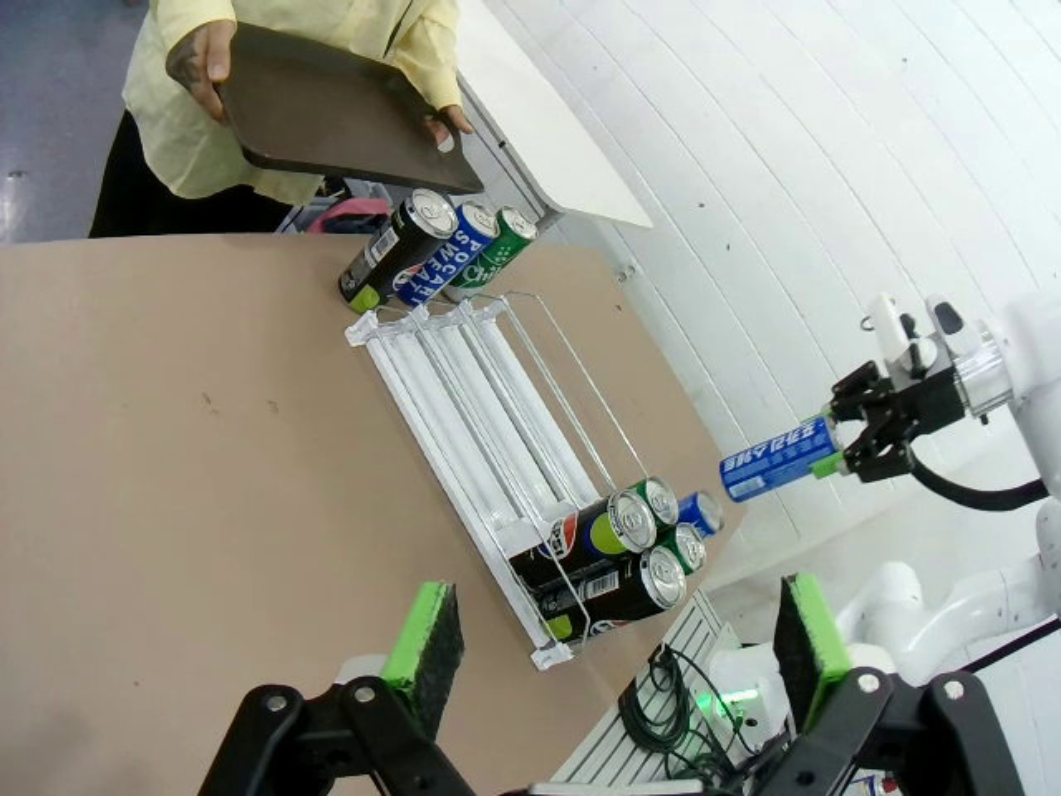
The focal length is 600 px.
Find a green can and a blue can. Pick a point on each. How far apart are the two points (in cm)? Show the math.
Green can: at (518, 231), depth: about 64.7 cm
Blue can: at (476, 224), depth: about 58.9 cm
Difference across the image: about 4.2 cm
Depth difference = 64.7 - 58.9 = 5.8 cm
Straight-line distance = sqrt(difference across the image^2 + depth difference^2) = sqrt(4.2^2 + 5.8^2) = 7.2 cm
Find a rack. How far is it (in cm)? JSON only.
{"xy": [509, 471], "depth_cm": 63.1}
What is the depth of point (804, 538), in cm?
190.8
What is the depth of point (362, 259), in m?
0.560
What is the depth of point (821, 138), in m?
1.633
